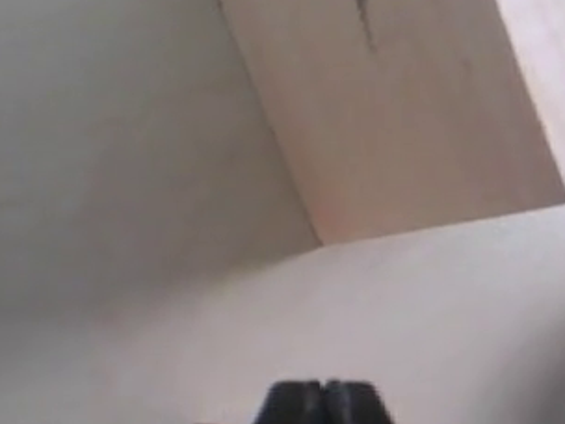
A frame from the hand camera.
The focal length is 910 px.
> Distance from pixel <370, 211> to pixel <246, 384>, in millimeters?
46 mm
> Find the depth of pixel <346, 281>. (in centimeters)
21.4 cm
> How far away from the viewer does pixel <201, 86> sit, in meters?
0.202 m
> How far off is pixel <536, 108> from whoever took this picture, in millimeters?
143 mm
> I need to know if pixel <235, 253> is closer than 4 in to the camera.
No
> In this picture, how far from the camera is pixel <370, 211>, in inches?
7.5 in
